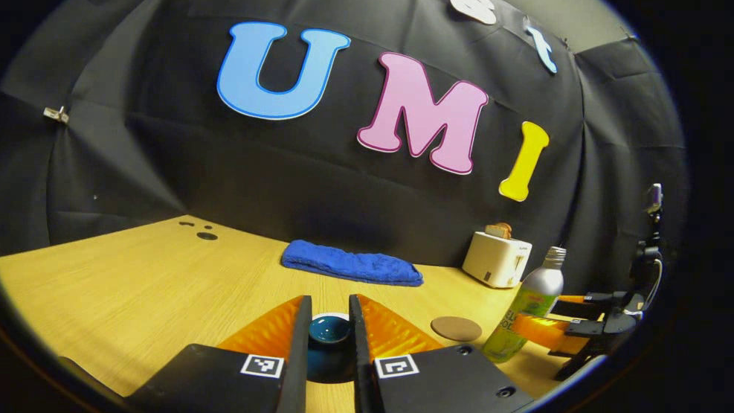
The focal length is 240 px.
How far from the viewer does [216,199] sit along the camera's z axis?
580mm

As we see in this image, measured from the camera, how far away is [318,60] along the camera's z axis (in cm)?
52.3

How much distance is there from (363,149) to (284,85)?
0.286 metres

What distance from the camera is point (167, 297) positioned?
19.9cm

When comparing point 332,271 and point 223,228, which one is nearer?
point 332,271

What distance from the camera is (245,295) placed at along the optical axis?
296mm

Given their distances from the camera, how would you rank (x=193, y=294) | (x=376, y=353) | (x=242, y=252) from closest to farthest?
(x=376, y=353) < (x=193, y=294) < (x=242, y=252)

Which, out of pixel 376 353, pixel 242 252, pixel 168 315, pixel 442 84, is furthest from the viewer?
pixel 442 84

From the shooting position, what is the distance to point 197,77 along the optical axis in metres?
0.439

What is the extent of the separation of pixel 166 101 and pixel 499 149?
3.454ft

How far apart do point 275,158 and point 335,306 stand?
0.436 meters

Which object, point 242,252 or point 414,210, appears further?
point 414,210

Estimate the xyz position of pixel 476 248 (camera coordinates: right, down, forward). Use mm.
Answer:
(370, 163, 742)

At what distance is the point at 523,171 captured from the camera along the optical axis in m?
0.743

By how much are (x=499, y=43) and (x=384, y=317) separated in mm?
1046

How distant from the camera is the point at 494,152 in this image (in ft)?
2.314

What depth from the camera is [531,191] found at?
0.774 metres

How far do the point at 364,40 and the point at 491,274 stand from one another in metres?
0.851

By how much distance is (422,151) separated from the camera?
2.149ft

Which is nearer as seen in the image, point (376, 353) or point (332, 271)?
point (376, 353)

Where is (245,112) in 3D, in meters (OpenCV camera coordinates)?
(-0.302, -0.267, 0.510)

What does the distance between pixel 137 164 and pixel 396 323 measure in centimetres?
76.8

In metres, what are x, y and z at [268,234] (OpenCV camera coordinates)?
(-0.278, 0.093, 0.641)
